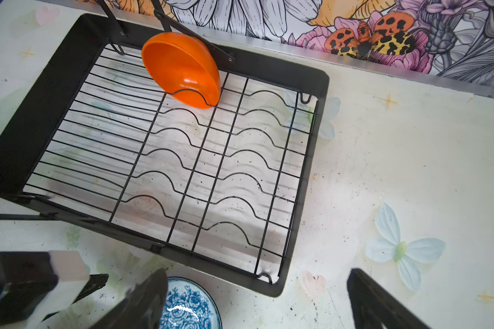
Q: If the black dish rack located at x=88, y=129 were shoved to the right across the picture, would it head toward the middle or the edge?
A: the middle
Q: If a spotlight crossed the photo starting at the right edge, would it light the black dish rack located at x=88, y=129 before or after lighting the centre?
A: after
